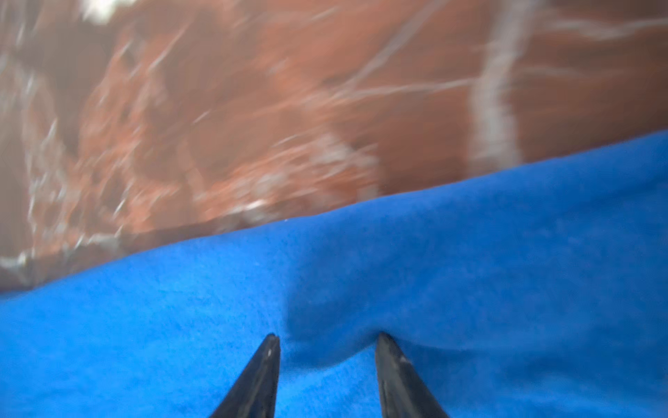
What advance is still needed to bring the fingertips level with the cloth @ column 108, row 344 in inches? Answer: 0.9
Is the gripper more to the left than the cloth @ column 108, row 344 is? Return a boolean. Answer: false
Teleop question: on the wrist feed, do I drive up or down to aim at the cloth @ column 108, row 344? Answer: down
